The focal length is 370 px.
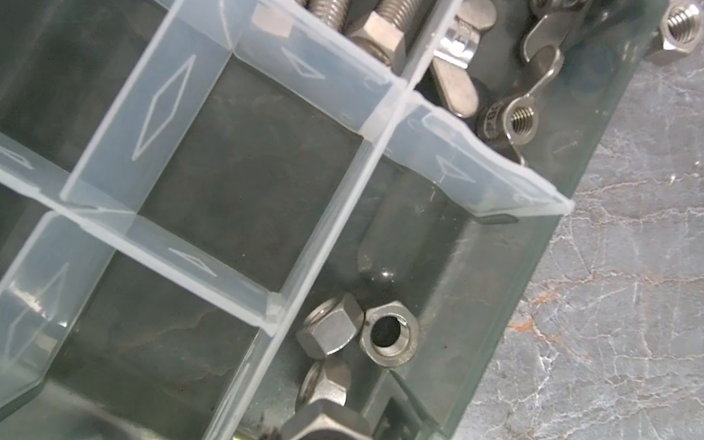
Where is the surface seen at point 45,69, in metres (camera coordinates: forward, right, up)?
(0.135, -0.117, 0.053)

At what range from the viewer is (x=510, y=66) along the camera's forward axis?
0.176 meters

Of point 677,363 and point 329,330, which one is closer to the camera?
point 329,330

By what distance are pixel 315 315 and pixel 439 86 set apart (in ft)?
0.325

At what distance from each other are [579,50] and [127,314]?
206 mm

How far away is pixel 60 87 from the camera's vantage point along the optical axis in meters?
0.136

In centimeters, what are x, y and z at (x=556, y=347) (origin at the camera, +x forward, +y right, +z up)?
(17.9, 9.6, -5.7)

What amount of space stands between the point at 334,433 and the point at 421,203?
0.104m

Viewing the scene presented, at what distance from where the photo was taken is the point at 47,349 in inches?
4.80

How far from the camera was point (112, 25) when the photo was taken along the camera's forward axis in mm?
141

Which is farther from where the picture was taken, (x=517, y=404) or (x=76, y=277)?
(x=517, y=404)

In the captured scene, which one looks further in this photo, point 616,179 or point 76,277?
point 616,179

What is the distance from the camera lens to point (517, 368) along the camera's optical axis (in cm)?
17.5

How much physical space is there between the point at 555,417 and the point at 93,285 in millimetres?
211

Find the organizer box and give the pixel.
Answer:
(495, 289)

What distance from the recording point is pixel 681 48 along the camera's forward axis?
185 mm

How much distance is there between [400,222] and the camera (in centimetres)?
16.4

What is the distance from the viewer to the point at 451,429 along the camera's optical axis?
11.6 centimetres
